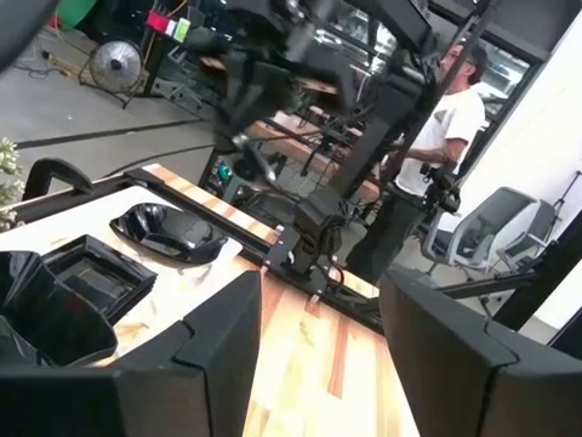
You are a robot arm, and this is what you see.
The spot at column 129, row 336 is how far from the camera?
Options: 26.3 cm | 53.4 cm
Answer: 26.3 cm
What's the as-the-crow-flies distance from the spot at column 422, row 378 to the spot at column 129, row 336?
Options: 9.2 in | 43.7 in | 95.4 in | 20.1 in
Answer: 9.2 in
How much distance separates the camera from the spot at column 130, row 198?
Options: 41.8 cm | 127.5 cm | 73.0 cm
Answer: 41.8 cm
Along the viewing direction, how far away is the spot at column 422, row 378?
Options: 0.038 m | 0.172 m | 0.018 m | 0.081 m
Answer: 0.081 m
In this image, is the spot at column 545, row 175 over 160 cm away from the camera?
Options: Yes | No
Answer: Yes
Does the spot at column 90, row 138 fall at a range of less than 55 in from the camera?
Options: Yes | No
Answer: No
